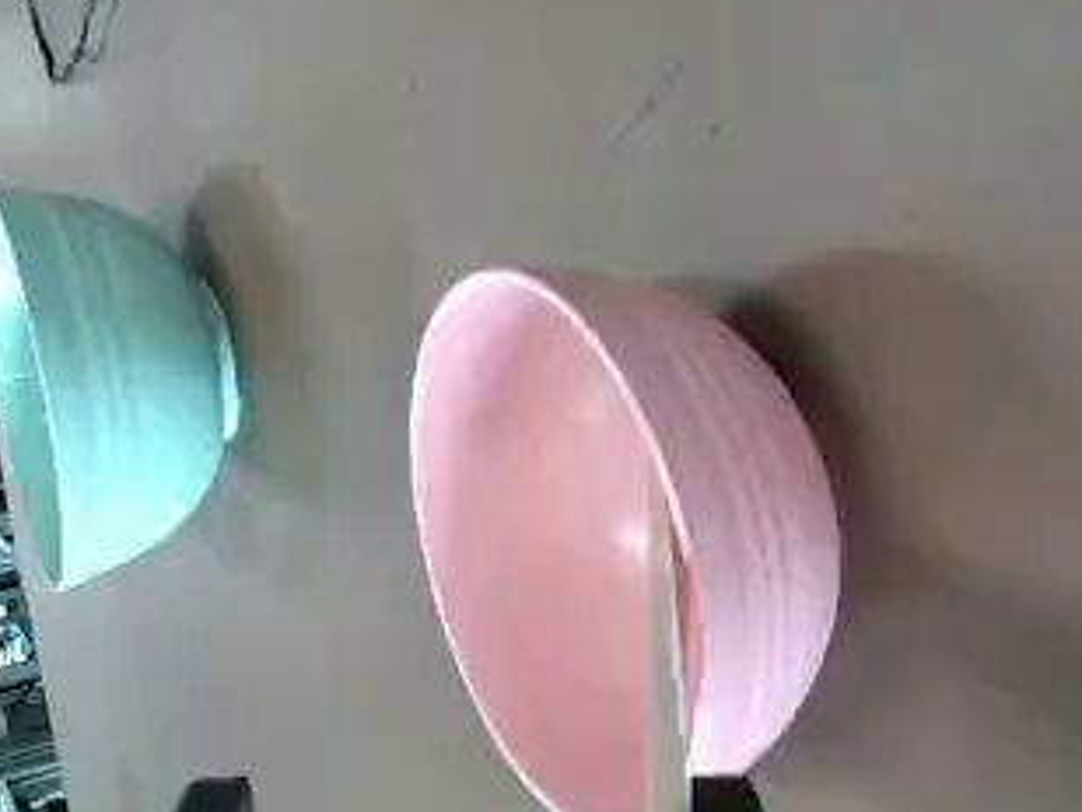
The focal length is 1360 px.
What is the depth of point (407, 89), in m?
0.44
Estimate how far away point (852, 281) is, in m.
0.27
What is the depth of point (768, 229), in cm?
28.6
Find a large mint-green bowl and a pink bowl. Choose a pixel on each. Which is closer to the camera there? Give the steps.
Large mint-green bowl: pixel (106, 358), depth ≈ 59.2 cm
Pink bowl: pixel (572, 386), depth ≈ 32.1 cm
Depths: 32.1 < 59.2
Closer: pink bowl
